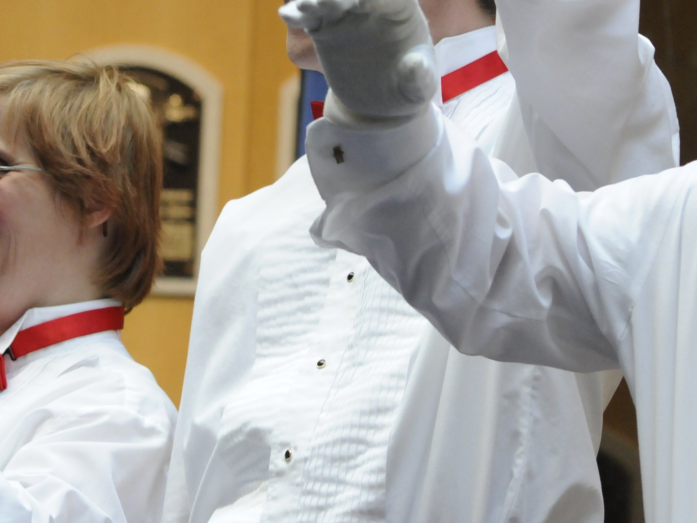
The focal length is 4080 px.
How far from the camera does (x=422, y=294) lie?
394 centimetres

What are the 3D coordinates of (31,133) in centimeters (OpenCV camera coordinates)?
(-44, -18, 562)

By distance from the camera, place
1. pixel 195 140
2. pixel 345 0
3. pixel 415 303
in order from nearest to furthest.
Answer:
pixel 345 0
pixel 415 303
pixel 195 140

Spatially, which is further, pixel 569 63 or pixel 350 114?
pixel 569 63

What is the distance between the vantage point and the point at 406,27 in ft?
11.4

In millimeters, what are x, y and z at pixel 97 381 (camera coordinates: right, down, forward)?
(-332, 159, 5410)

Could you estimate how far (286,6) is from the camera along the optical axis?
11.1 feet

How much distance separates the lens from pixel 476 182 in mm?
3881

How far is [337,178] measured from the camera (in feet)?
12.3

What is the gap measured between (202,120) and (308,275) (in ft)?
22.1

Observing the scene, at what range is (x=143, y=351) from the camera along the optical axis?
11565 mm

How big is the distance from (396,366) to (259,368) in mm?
289

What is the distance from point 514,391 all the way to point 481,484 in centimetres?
14

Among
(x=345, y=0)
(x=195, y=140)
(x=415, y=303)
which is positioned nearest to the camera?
(x=345, y=0)

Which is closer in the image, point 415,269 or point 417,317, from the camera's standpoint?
point 415,269

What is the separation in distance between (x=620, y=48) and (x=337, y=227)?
657 mm

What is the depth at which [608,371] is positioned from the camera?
4.81 metres

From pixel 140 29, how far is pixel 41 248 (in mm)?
6168

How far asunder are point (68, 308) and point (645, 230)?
160cm

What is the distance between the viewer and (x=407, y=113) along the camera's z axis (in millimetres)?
3630

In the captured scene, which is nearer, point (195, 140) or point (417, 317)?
point (417, 317)

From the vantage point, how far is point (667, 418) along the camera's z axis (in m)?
4.08

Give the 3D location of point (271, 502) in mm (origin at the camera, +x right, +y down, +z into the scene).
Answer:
(-85, 266, 4520)
